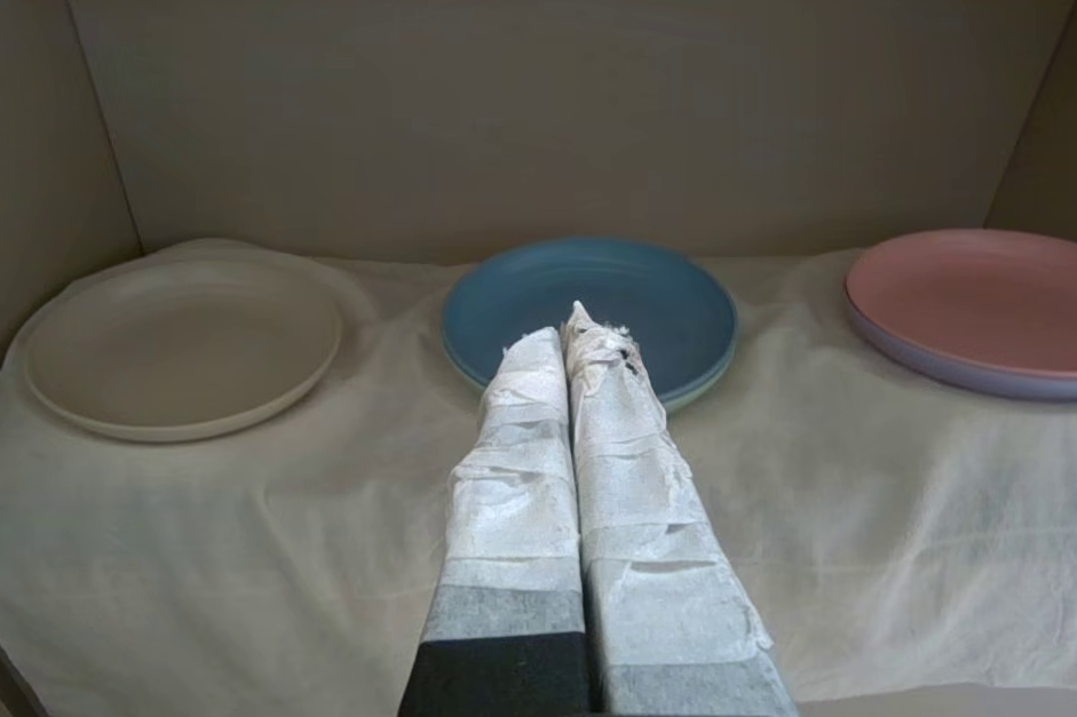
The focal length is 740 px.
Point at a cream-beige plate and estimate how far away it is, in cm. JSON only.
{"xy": [183, 345], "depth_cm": 51.7}
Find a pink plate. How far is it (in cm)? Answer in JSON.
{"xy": [1019, 305], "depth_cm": 52.0}
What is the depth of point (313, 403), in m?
0.47
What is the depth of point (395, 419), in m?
0.46
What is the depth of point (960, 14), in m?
0.58
